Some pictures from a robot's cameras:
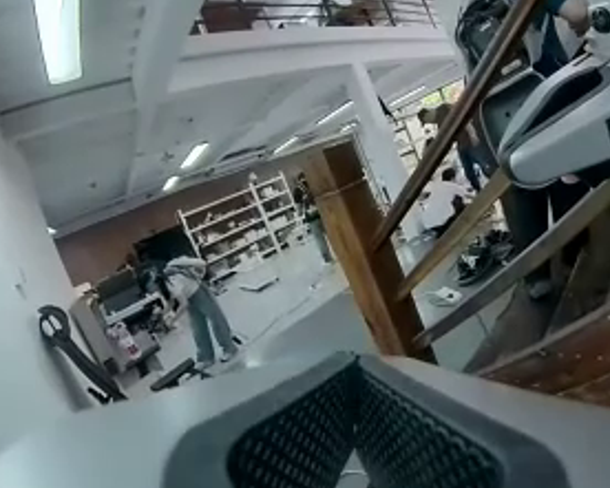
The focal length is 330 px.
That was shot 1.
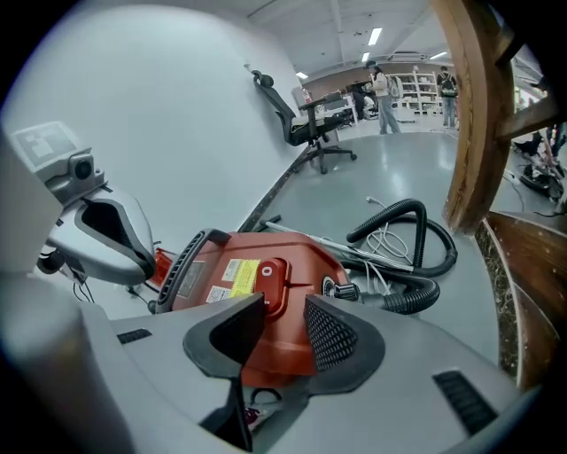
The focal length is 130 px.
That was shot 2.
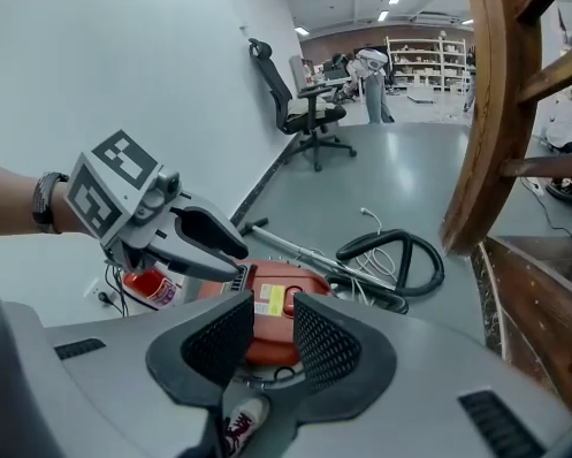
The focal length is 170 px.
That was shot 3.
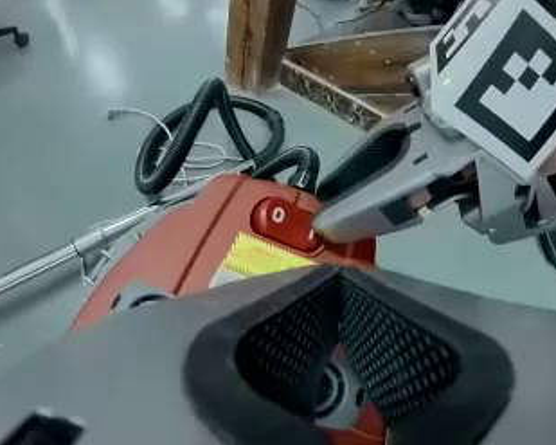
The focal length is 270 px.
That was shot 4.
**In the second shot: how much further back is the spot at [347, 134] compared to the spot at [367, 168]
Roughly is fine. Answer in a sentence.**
The spot at [347, 134] is 2.0 m farther back.

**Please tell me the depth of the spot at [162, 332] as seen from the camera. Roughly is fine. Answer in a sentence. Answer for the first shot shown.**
The spot at [162, 332] sits about 5.7 m away.

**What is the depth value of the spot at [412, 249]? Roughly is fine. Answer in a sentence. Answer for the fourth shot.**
It's about 0.7 m away.

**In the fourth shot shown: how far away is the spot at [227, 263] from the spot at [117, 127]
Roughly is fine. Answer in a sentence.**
I'd say 0.8 m.

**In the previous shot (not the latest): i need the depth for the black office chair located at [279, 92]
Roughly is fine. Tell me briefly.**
Approximately 1.1 m.

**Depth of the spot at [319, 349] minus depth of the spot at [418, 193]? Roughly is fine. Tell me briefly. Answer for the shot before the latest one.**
Just about -0.9 m.

